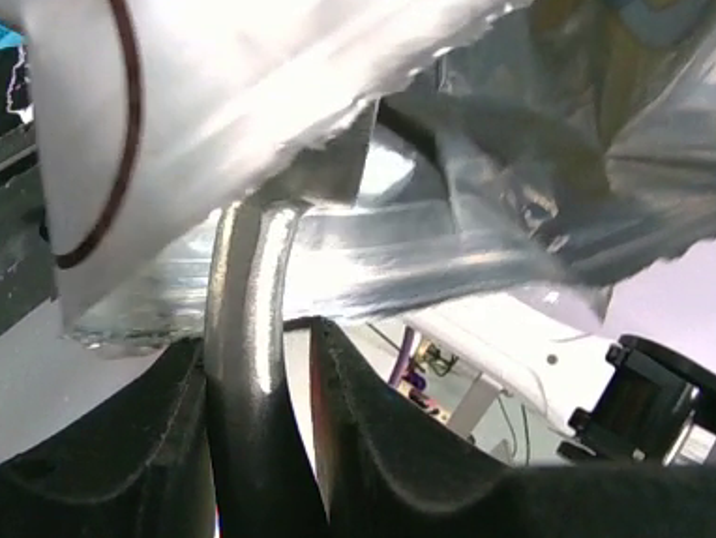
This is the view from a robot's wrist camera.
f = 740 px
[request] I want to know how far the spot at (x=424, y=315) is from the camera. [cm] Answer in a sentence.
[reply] Looking through the camera, the spot at (x=424, y=315) is about 46.9 cm away.
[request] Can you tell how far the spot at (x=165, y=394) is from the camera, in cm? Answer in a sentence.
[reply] The distance between the lens and the spot at (x=165, y=394) is 9.5 cm.
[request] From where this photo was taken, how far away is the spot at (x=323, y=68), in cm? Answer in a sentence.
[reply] The estimated depth of the spot at (x=323, y=68) from the camera is 9.0 cm.
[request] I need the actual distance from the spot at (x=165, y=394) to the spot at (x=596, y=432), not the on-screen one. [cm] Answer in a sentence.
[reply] As the crow flies, the spot at (x=165, y=394) to the spot at (x=596, y=432) is 41.5 cm.
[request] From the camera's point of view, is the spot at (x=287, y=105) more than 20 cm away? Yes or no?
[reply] no
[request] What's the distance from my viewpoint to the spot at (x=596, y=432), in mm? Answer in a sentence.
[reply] The distance between the lens and the spot at (x=596, y=432) is 466 mm.
